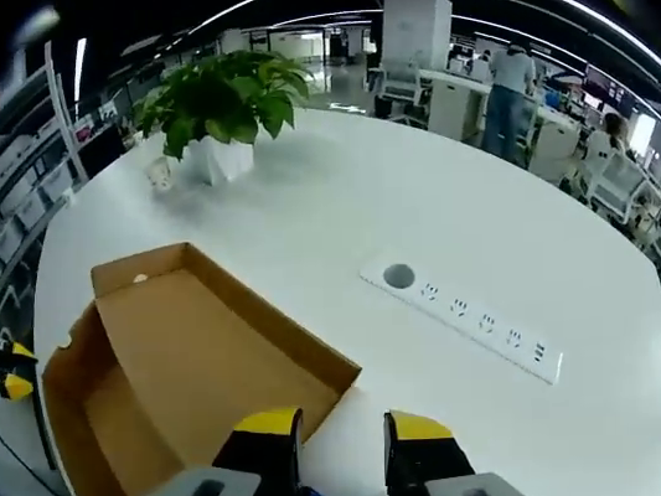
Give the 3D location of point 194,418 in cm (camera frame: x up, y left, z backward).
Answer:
(-12.6, 10.9, -15.1)

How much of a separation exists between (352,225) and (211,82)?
0.368m

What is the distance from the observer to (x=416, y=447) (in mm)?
70

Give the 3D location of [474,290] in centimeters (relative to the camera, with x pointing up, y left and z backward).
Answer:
(-5.1, -19.0, -30.6)

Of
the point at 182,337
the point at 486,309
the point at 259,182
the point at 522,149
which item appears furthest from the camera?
the point at 522,149

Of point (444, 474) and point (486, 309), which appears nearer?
point (444, 474)

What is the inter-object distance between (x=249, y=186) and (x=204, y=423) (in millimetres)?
461

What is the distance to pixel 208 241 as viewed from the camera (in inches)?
16.13

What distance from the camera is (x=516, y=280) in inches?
12.30

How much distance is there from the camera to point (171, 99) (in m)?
0.374

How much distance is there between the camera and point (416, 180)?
1.661ft

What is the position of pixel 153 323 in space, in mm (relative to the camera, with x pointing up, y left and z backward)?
(-72, 193, -228)

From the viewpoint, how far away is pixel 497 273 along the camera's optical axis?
32.4 cm

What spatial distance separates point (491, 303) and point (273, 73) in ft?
1.735

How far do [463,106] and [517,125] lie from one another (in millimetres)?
680

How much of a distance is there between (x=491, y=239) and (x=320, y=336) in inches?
12.43

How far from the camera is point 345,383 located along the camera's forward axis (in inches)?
8.47

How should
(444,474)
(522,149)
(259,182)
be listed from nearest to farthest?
(444,474) < (259,182) < (522,149)

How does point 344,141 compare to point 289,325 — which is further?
point 344,141

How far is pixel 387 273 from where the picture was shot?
1.100 feet

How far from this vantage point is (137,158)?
91.2 cm

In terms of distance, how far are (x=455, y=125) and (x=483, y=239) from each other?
2.644 metres

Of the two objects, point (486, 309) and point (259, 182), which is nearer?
point (486, 309)
